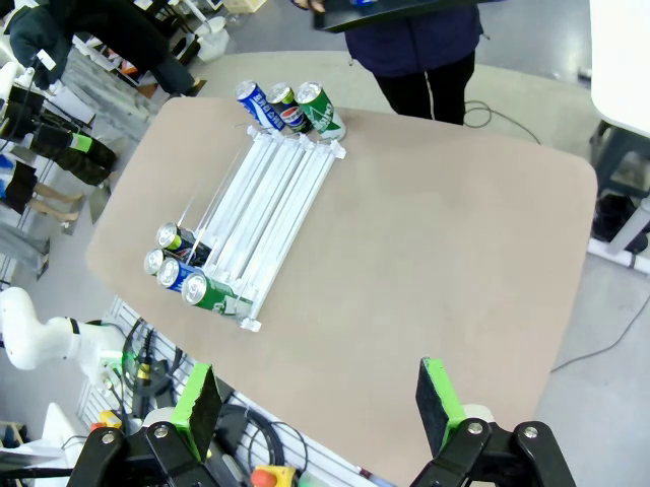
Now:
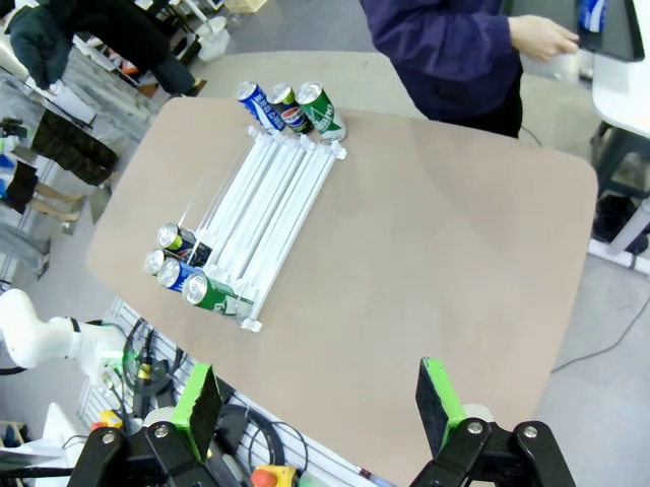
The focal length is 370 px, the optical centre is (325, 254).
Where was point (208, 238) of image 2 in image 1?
[208, 238]
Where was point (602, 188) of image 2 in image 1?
[602, 187]
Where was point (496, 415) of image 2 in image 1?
[496, 415]
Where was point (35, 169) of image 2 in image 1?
[34, 169]
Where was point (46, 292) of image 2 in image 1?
[45, 292]
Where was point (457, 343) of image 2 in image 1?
[457, 342]
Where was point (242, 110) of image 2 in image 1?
[241, 109]
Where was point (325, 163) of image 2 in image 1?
[324, 163]
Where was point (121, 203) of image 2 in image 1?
[120, 203]
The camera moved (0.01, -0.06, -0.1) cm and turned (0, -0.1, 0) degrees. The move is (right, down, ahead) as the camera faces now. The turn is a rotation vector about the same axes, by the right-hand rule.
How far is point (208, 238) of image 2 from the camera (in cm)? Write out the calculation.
Match in image 1: (208, 238)
Lens distortion: small
Corrected for the turn = (208, 238) rotated by (0, 0.1, 0) degrees = (209, 238)
Parallax in x = 209 − 208 = 1 px, too small to triangulate
Depth by eye ≈ 75.3 cm
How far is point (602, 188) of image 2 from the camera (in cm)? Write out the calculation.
Match in image 1: (602, 187)
Lens distortion: too large to triangulate
Depth by eye ≈ 120.0 cm
